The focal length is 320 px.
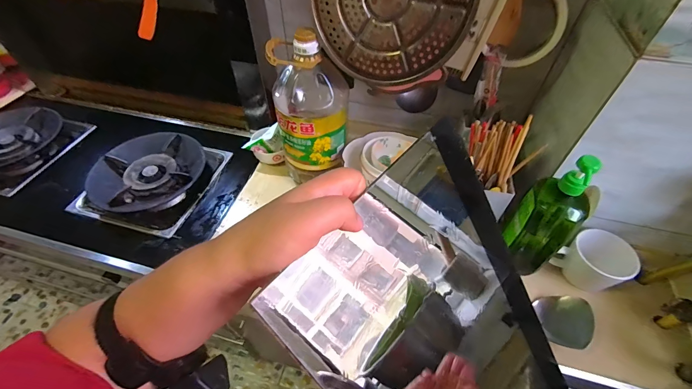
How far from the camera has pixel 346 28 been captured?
0.541 meters

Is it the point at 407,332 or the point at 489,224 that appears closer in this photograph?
the point at 489,224

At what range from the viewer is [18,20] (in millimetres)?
956

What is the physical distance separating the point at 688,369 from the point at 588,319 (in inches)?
6.50

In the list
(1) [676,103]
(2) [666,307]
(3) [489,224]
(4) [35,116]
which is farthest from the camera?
(4) [35,116]

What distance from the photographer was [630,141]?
486 mm

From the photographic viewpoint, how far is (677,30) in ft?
1.215

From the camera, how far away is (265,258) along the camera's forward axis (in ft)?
0.689

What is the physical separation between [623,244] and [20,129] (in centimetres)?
152.7

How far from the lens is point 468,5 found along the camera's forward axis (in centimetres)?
46.0

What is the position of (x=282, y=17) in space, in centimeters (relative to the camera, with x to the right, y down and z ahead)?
(-14.8, -41.4, 74.1)

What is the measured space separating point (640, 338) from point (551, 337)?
152mm

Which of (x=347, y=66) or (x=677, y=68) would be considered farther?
(x=347, y=66)

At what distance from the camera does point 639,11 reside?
0.420m

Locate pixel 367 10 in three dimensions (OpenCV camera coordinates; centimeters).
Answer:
(3.5, -29.8, 51.4)

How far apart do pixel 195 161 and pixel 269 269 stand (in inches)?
27.45

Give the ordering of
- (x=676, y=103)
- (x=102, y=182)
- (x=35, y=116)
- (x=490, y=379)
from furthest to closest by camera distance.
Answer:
(x=35, y=116), (x=102, y=182), (x=490, y=379), (x=676, y=103)

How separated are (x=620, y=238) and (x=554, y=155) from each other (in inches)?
9.05

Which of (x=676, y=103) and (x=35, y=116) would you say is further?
(x=35, y=116)

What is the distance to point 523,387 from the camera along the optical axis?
666mm

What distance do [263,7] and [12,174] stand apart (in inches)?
32.19

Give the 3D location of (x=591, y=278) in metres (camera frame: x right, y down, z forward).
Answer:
(0.454, 0.155, 0.586)

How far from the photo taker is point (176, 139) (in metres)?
0.847
